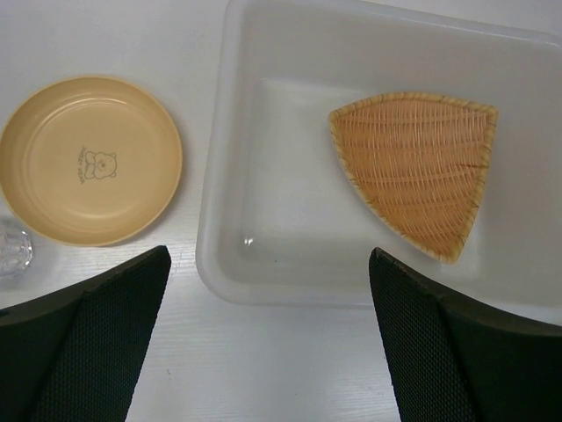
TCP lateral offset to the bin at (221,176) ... Left by 49 millimeters
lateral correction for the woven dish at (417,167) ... Right by 175 millimeters
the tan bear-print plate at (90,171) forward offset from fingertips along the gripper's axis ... 211 millimeters
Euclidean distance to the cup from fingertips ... 375 millimeters
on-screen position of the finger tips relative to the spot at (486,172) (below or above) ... Below
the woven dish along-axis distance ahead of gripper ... 239 millimeters
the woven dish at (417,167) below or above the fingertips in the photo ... Above
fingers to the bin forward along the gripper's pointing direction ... 145 millimeters
